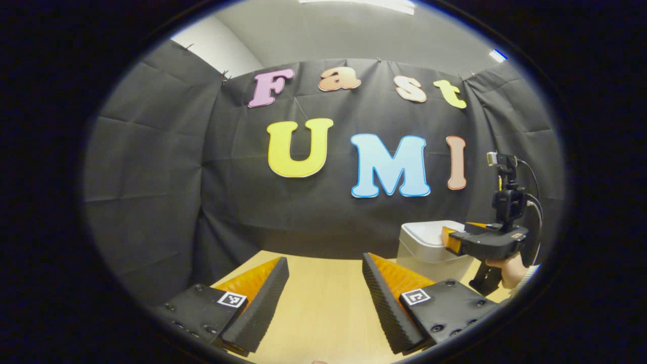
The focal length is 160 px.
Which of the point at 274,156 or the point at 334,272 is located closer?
the point at 334,272

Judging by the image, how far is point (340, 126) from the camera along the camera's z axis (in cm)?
77.3

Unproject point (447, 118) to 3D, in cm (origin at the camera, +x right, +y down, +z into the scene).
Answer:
(77.7, -48.0, 69.3)

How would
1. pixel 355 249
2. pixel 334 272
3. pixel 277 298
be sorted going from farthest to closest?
1. pixel 355 249
2. pixel 334 272
3. pixel 277 298

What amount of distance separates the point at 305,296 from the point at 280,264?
0.49m

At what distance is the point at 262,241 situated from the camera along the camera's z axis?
0.81m

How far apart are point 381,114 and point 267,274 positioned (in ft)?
2.97

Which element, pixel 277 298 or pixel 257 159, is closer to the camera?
pixel 277 298

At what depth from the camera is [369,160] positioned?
733mm

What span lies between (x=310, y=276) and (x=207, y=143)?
43.63 inches

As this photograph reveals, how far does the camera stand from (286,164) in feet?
2.60

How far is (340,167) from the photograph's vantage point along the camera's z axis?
76.0cm

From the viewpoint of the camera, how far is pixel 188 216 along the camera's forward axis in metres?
0.75

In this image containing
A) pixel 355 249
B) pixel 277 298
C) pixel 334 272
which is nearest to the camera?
pixel 277 298

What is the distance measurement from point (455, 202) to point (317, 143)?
2.801 feet

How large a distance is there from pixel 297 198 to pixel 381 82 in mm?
928

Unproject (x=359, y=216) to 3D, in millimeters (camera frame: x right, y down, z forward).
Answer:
(180, 165, 743)

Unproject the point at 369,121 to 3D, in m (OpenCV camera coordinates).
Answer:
(0.249, -0.385, 0.756)

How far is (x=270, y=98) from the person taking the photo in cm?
86.0

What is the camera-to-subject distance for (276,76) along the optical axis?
85.9 cm

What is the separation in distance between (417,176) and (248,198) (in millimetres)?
892

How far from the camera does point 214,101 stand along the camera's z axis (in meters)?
0.90

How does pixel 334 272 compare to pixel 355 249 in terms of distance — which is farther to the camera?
pixel 355 249
